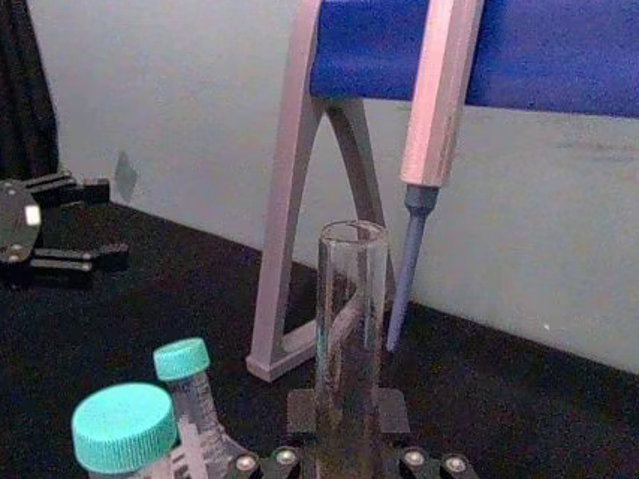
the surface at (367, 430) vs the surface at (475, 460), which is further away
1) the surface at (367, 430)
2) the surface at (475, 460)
2)
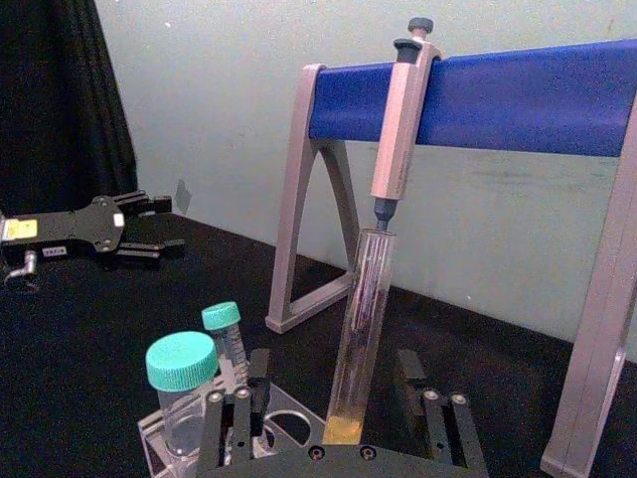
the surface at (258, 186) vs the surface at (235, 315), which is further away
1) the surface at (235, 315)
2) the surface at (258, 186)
2)
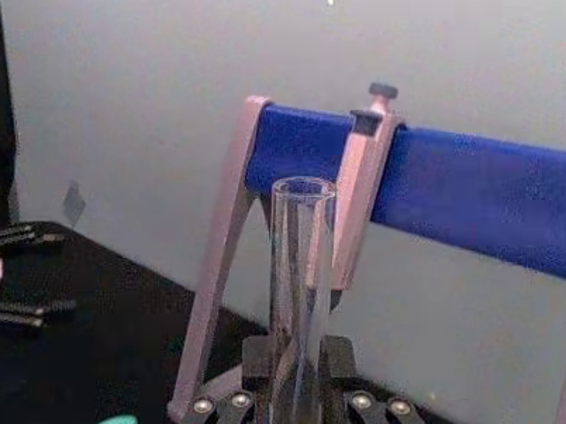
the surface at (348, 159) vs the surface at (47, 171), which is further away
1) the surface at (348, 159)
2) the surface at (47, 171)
2)
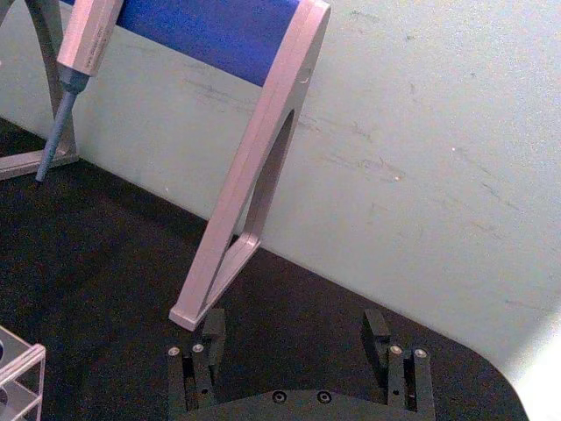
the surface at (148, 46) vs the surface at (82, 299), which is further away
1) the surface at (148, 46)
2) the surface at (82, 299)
1)
